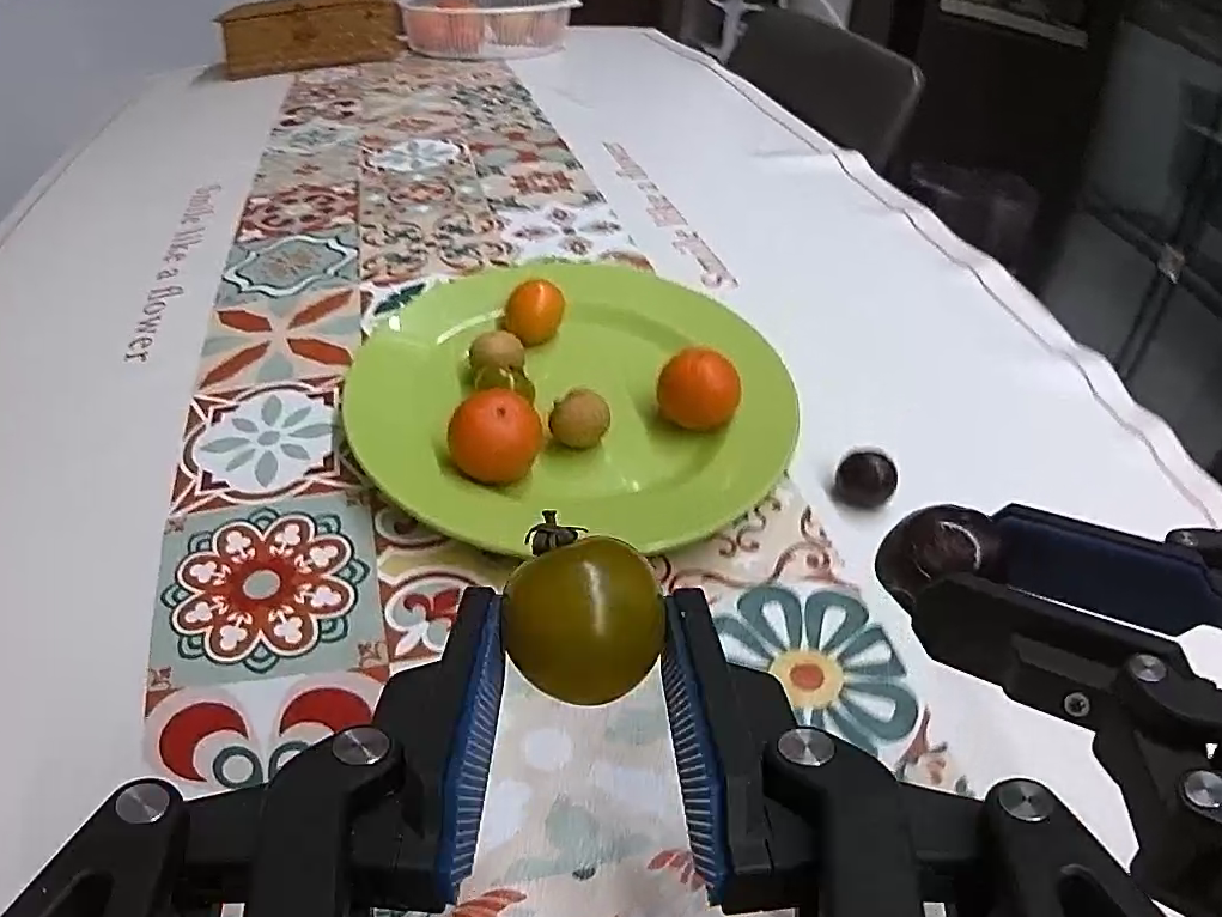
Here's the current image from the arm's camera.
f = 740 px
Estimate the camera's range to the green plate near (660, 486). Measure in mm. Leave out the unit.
322
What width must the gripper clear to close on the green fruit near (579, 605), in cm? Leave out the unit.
2.7
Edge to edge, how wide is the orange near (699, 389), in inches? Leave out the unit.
1.5
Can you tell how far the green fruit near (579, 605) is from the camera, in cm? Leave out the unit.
11.1
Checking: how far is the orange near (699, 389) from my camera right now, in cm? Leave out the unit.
33.5
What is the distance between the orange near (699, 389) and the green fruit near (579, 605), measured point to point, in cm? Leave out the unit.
23.4
